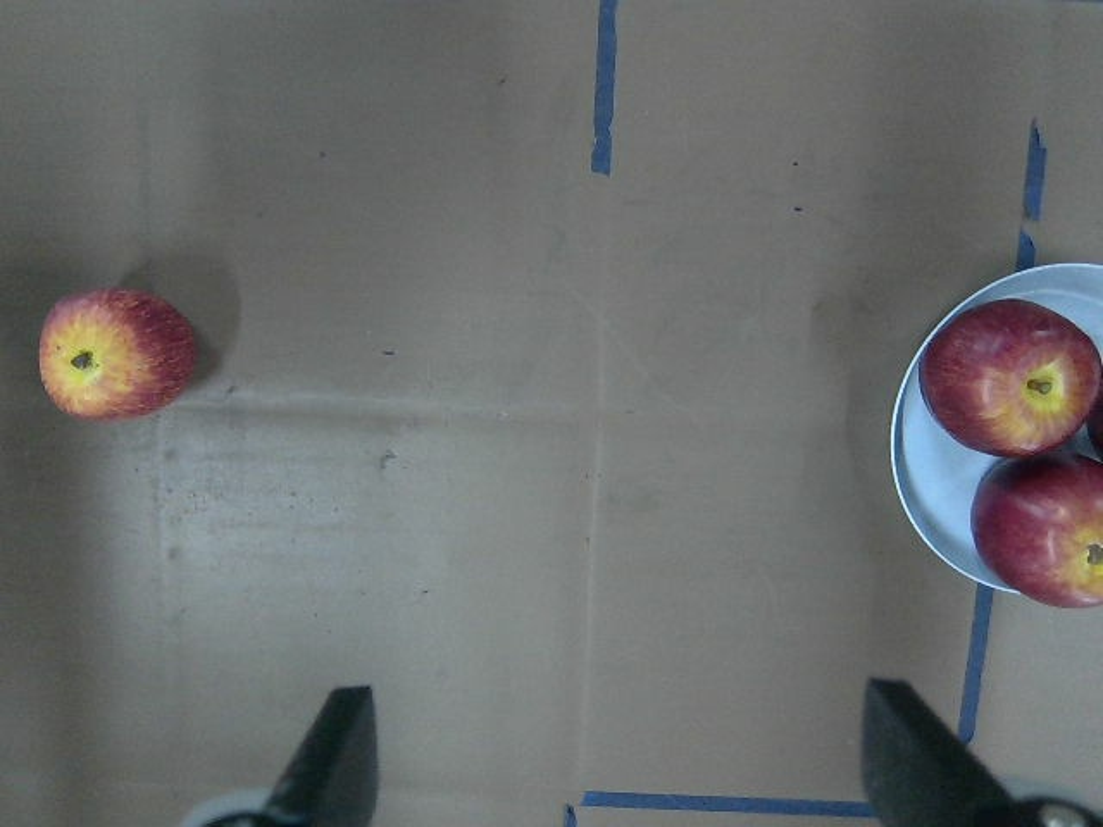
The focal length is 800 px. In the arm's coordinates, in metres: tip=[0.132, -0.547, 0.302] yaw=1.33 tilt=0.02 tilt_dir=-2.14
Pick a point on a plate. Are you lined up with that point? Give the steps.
Plate: at (936, 472)
Going straight down, the gripper lands at: (588, 469)
Error right in the picture ≈ 0.199 m
Error up in the picture ≈ -0.004 m
Picture right, in the arm's axes = (cos(yaw), sin(yaw)) = (cos(1.33), sin(1.33)) = (0.238, 0.971)
Picture up, in the arm's axes = (-sin(yaw), cos(yaw)) = (-0.971, 0.238)
Move = error right × picture right + error up × picture up = 0.199 × (0.238, 0.971) + (-0.004) × (-0.971, 0.238) = (0.051, 0.192) m
Target = tip + move = (0.132, -0.547) + (0.051, 0.192) = (0.183, -0.355) m
Length of the move = √(0.051² + 0.192²) = 0.199 m
Lined up (within 0.02 m)? 0.199 ≥ 0.02, so no
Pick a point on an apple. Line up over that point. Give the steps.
Apple: at (116, 348)
Going straight down, the gripper lands at: (588, 469)
Error right in the picture ≈ -0.233 m
Error up in the picture ≈ 0.073 m
Picture right, in the arm's axes = (cos(yaw), sin(yaw)) = (cos(1.33), sin(1.33)) = (0.238, 0.971)
Picture up, in the arm's axes = (-sin(yaw), cos(yaw)) = (-0.971, 0.238)
Move = error right × picture right + error up × picture up = -0.233 × (0.238, 0.971) + 0.073 × (-0.971, 0.238) = (-0.126, -0.209) m
Target = tip + move = (0.132, -0.547) + (-0.126, -0.209) = (0.006, -0.756) m
Length of the move = √((-0.126)² + (-0.209)²) = 0.244 m
Lined up already (within 0.02 m)? 0.244 ≥ 0.02, so no
